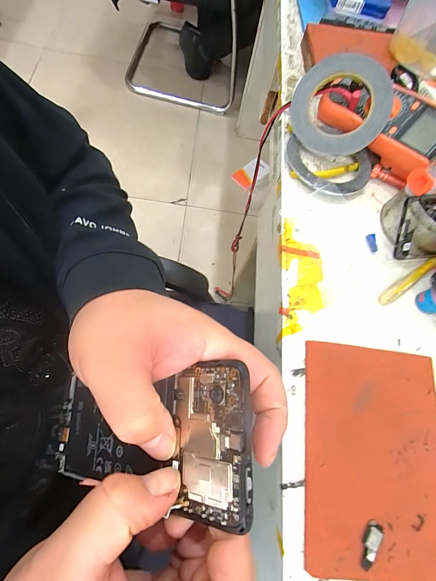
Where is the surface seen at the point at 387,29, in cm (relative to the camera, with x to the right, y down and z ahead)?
(30.0, -46.1, 50.6)

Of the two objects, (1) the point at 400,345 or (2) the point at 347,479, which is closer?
(2) the point at 347,479

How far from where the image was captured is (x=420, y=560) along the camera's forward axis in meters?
0.259

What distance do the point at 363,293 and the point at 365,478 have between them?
0.195 metres

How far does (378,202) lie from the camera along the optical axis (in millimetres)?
403

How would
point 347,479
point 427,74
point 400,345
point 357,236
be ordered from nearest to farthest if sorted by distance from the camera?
point 347,479, point 400,345, point 357,236, point 427,74

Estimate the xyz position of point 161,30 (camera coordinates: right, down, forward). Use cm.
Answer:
(-33.9, -155.6, 170.9)

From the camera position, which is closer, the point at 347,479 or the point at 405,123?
the point at 347,479

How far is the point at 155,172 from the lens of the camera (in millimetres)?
1399

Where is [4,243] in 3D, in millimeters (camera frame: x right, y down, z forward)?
(-146, -32, 196)

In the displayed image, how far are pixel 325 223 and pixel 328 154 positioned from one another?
10.2 cm

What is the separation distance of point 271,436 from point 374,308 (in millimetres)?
259

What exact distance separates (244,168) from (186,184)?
0.948ft

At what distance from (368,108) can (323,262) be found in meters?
0.223

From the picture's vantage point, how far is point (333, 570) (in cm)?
24.8

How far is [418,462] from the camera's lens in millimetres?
286

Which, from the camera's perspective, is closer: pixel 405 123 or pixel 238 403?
pixel 238 403

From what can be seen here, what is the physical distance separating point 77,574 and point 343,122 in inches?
20.09

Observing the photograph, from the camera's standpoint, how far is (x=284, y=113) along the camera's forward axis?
438 millimetres

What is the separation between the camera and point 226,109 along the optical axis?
1.495m

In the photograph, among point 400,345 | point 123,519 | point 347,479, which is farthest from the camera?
point 400,345

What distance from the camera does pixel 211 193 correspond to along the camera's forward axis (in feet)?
4.367

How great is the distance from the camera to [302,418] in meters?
0.289
